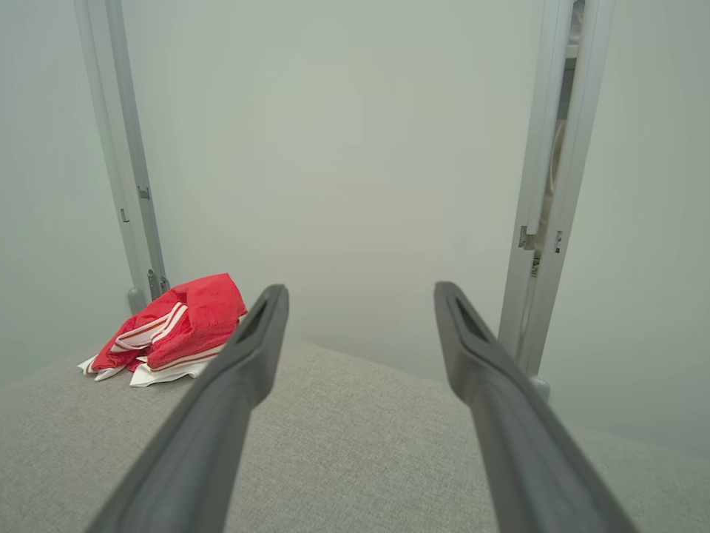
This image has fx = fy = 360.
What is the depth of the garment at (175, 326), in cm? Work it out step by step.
Actual size: about 20.9 cm
Edges: (83, 369), (241, 296)
Size in pixels = sqrt((241 - 83)^2 + (369 - 296)^2) = 174 px
Depth = focal length * actual size / size in pixels = 360 * 20.9 / 174 = 43.2 cm
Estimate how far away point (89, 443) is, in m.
0.328
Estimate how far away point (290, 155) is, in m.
0.761
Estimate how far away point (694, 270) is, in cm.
47.7
